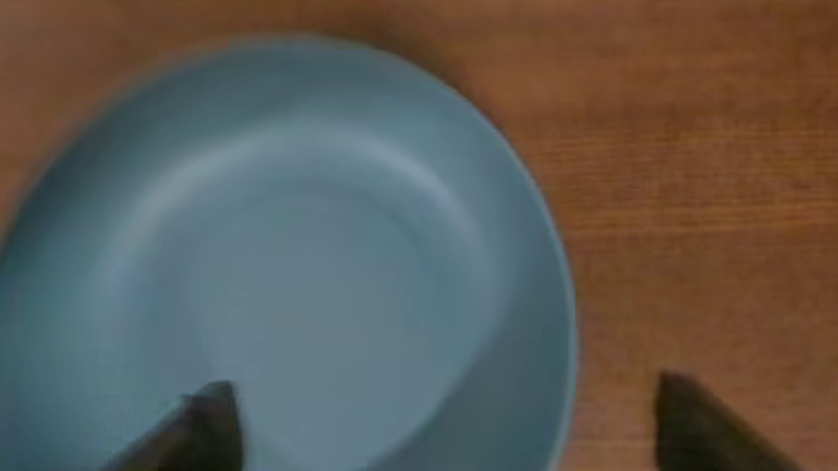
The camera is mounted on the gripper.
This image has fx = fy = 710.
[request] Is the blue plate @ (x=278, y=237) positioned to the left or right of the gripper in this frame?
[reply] Left
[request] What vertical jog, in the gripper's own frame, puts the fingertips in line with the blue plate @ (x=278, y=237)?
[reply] 3.0 inches down
